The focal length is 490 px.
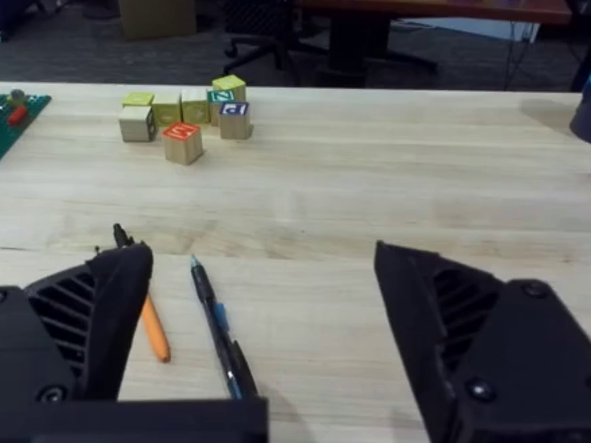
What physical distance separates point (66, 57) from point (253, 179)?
283.5cm

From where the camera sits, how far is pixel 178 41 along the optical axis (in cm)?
302.1

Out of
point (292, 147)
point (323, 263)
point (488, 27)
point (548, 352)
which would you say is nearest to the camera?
point (548, 352)

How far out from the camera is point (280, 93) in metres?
0.62

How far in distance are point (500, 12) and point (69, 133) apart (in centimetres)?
110.0

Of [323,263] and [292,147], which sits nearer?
[323,263]

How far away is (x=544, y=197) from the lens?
0.48m

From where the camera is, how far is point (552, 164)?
518 millimetres

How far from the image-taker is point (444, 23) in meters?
3.10

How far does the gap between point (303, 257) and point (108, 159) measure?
24.4cm

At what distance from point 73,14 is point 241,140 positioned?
11.446 feet

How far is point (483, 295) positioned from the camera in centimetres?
14.0

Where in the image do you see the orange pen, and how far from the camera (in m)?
(154, 330), 0.332 m

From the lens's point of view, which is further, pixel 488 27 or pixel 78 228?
pixel 488 27

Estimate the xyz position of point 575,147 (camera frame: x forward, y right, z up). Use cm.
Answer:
(54.5, 29.6, 7.9)

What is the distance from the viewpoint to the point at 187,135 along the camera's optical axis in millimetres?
486

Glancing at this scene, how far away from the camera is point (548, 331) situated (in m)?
0.12

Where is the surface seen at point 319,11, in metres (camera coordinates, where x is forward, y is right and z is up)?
(1.320, 0.063, 0.563)
